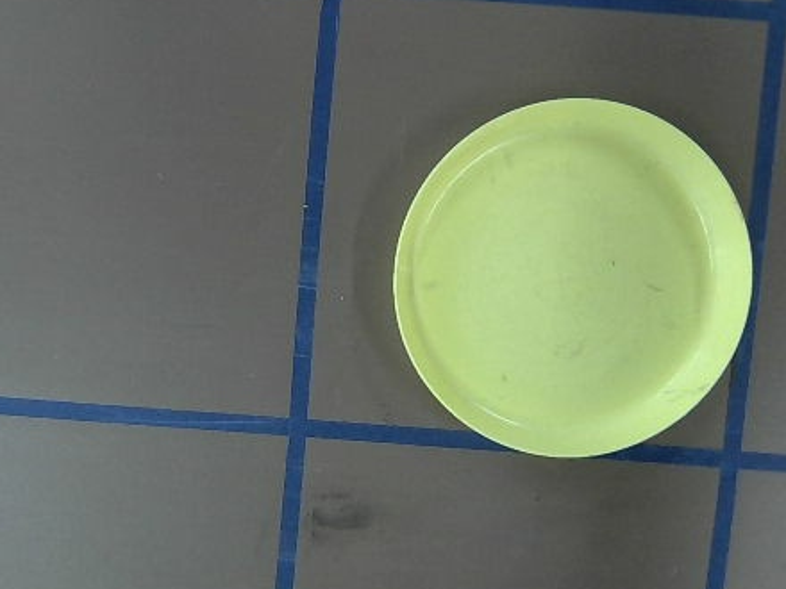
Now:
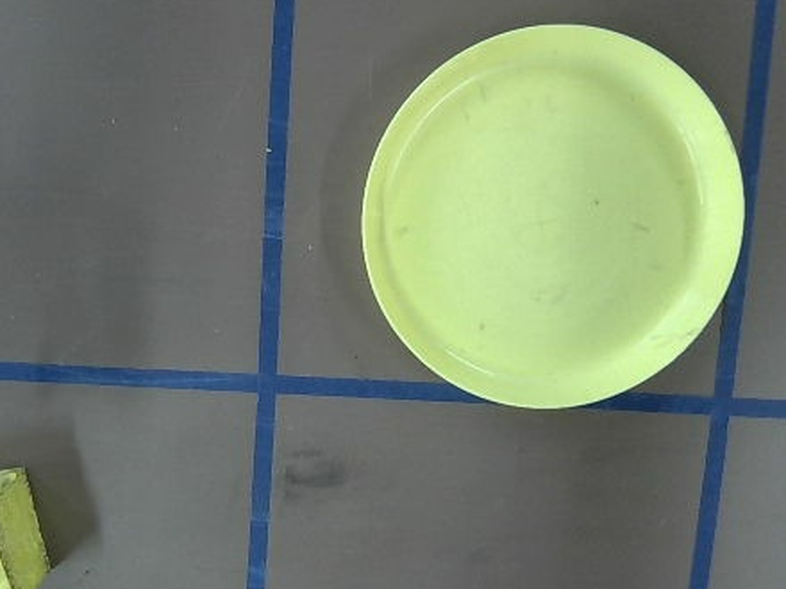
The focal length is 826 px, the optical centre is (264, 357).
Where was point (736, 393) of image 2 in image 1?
[745, 447]
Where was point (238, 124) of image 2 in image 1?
[277, 181]
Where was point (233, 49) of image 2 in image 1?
[274, 112]
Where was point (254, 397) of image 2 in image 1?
[285, 440]
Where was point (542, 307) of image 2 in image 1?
[561, 361]
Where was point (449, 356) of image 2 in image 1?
[472, 405]
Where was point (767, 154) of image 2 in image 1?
[773, 222]
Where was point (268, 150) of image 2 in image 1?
[305, 206]
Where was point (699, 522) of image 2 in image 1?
[710, 570]
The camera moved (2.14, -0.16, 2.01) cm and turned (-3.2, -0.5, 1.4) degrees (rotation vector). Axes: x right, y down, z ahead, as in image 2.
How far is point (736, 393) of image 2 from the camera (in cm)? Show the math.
In image 1: (745, 447)
Lens distortion: small
Without the rotation = (745, 447) rotated by (3.2, 0.5, -1.4) degrees = (754, 389)
Shift in x = 754 - 736 = 18 px
Pixels from centre = 754 - 264 = 490 px
Depth = (focal length * move right - pixels from centre * move ahead) / shift = (826 * 2.14 - 490 * 2.01) / 18 = (1767.64 - 984.9) / 18 = 782.74 / 18 = 43.5 cm
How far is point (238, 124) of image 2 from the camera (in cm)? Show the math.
In image 1: (277, 181)
Lens distortion: small
Without the rotation = (277, 181) rotated by (3.2, 0.5, -1.4) degrees = (280, 132)
Shift in x = 280 - 238 = 42 px
Pixels from centre = 280 - 264 = 16 px
Depth = (focal length * move right - pixels from centre * move ahead) / shift = (826 * 2.14 - 16 * 2.01) / 42 = (1767.64 - 32.16) / 42 = 1735.48 / 42 = 41.3 cm
